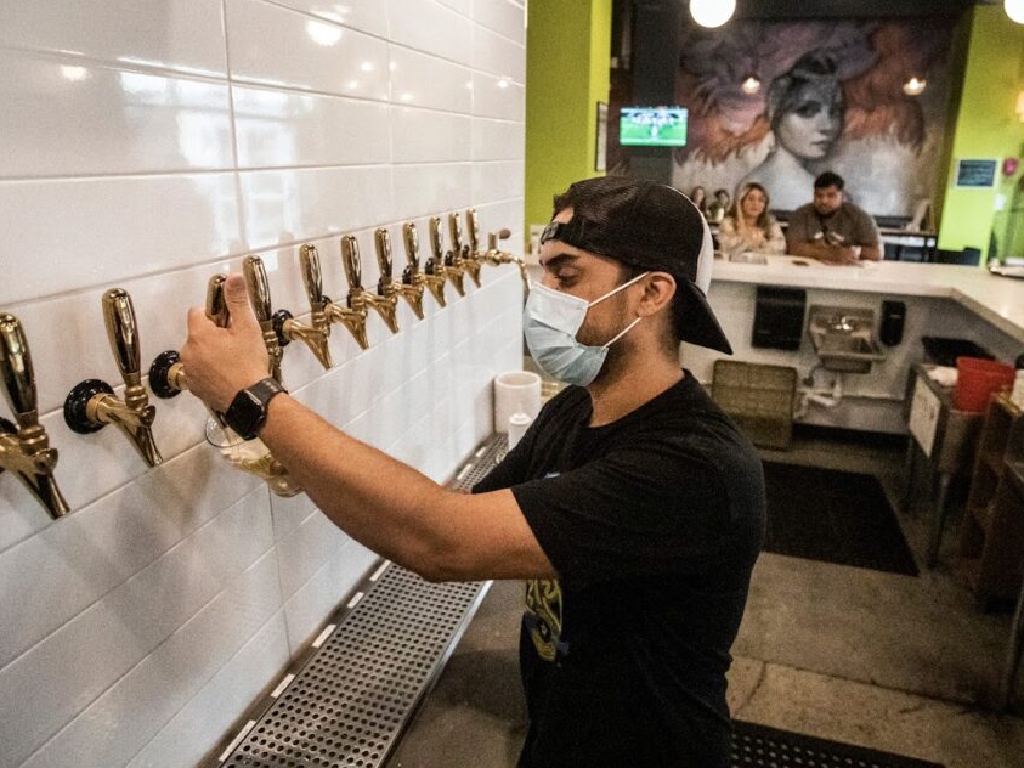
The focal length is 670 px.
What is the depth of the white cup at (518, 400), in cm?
215.6
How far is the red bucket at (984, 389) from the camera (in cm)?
266.8
